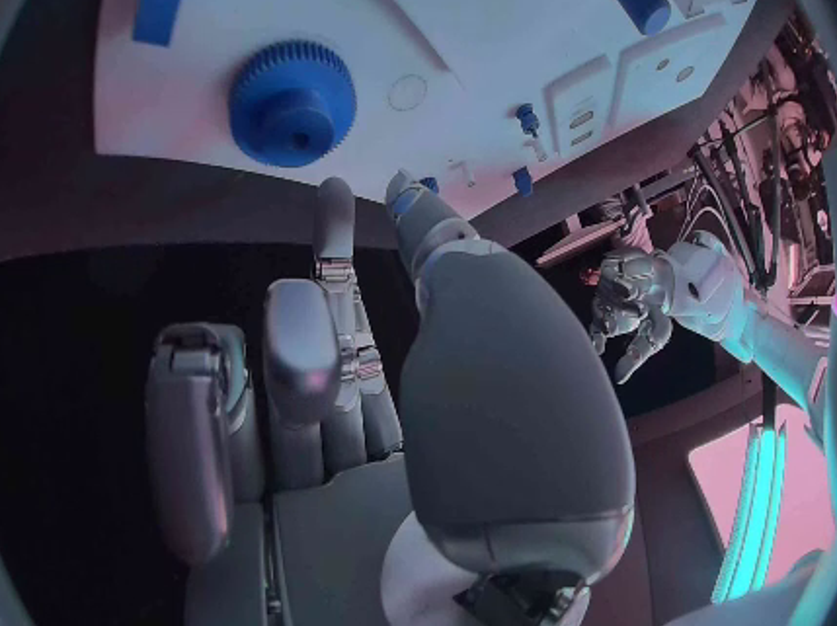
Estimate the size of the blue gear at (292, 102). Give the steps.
Physical size ≈ 4.8 cm
Edges: (292, 41), (292, 166)
Size in the image = 166 - 41 = 125 px
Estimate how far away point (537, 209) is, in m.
0.437
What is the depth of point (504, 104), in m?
0.154
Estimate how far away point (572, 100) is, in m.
0.150
